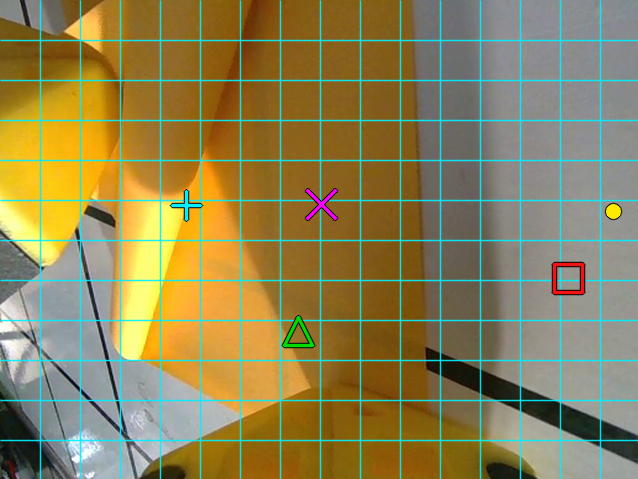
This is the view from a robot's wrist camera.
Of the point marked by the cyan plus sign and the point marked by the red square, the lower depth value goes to the point marked by the red square.
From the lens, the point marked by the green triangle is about 9.6 centimetres away.
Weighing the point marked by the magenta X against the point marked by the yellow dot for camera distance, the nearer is the point marked by the yellow dot.
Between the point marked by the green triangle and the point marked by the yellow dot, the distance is 6.1 centimetres.
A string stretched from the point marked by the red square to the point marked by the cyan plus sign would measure 8.1 centimetres.
